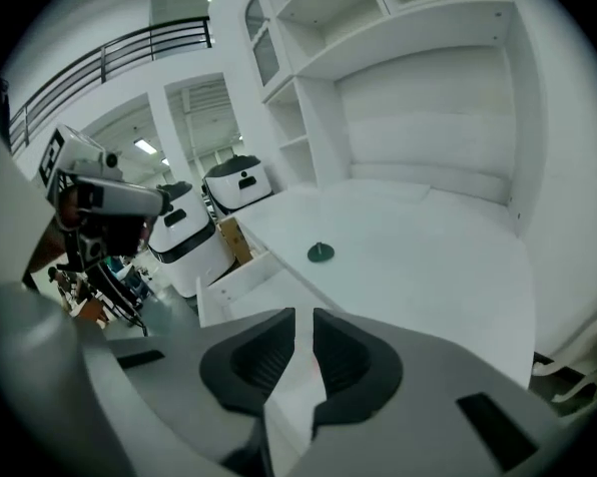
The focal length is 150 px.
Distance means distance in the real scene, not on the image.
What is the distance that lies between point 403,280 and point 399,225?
16.7 cm

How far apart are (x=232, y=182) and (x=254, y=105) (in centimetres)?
79.3

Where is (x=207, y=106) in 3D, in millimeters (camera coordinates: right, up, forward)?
(-1832, 2601, 2146)

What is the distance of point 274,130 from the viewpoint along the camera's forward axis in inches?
27.59

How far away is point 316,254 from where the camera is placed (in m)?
0.302

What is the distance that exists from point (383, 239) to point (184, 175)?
2120 millimetres

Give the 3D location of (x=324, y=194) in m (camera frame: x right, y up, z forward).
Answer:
(0.108, 0.185, 0.619)

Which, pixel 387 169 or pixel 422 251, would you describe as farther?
pixel 387 169

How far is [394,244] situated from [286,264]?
0.229m

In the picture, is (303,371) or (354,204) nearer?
(303,371)

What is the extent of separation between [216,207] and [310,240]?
1.273 m

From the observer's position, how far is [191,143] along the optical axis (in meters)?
3.354

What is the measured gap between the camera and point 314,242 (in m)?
0.355

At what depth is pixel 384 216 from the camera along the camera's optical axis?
36.5cm

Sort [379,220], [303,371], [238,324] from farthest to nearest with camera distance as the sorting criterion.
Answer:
[379,220], [303,371], [238,324]

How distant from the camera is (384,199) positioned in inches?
17.60

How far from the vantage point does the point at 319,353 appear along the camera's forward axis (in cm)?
9.3

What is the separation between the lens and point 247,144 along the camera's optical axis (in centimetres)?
165.9

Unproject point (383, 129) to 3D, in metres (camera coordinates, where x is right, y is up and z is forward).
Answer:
(0.354, 0.456, 0.495)

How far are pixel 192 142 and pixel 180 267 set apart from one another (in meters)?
4.328

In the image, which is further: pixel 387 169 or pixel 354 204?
pixel 387 169

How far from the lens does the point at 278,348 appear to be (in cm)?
8.1

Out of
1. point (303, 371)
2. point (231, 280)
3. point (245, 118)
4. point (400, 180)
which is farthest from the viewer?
point (245, 118)
